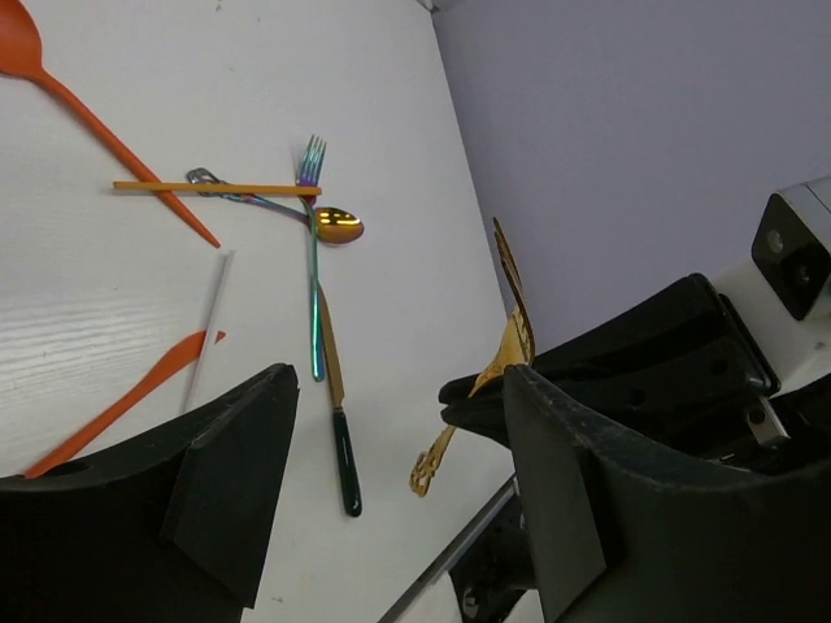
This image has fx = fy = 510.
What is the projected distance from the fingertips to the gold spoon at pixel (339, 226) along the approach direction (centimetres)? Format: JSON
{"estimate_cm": 26}
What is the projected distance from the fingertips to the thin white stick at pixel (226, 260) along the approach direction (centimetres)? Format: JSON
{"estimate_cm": 17}
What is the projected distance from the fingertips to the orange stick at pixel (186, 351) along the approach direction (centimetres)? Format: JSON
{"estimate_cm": 10}
